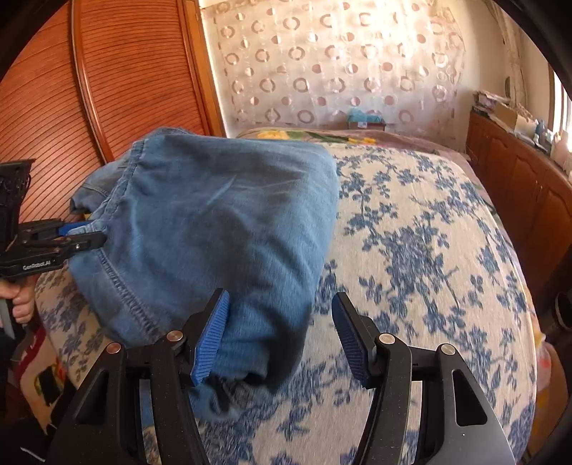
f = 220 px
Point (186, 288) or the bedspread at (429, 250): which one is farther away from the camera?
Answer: the bedspread at (429, 250)
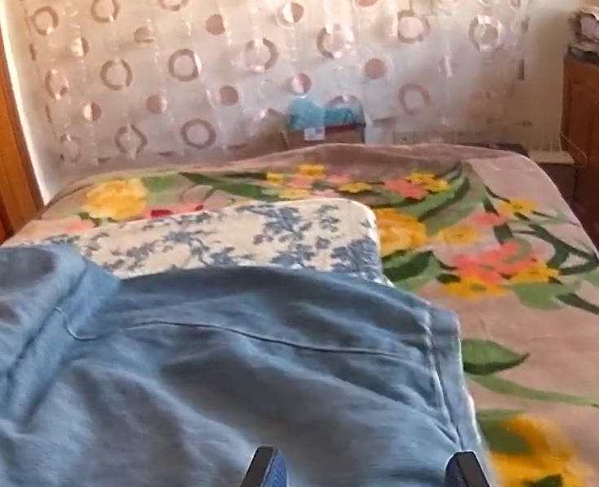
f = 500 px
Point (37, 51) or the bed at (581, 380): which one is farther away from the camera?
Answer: point (37, 51)
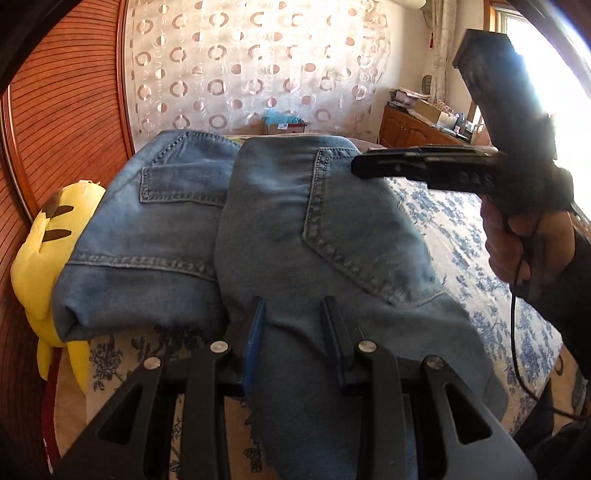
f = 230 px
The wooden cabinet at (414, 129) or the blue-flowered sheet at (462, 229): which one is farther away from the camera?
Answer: the wooden cabinet
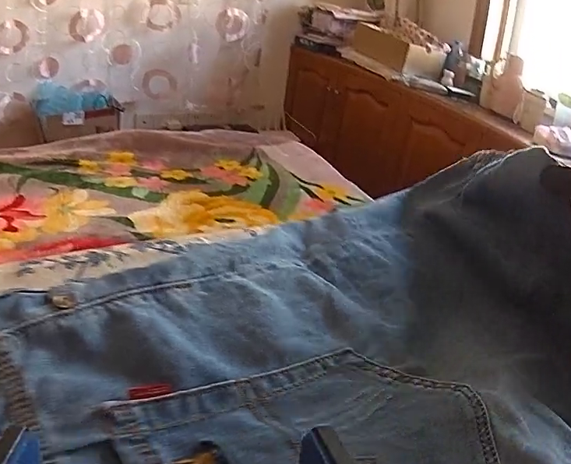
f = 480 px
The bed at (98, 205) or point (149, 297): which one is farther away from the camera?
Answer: the bed at (98, 205)
